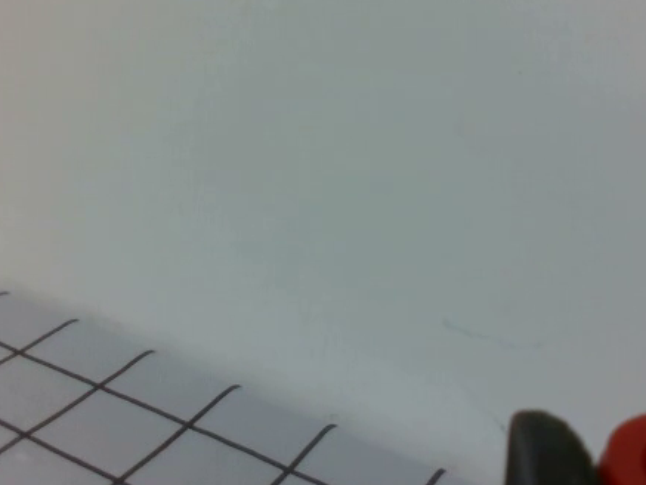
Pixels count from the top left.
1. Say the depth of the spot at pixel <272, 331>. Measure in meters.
Around 0.345 m.
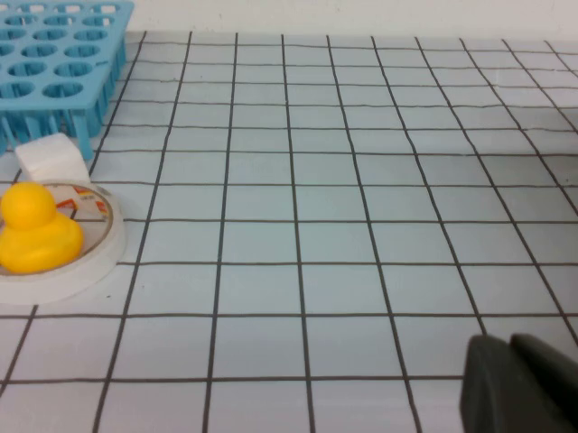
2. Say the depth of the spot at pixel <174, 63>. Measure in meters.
Around 0.500 m.
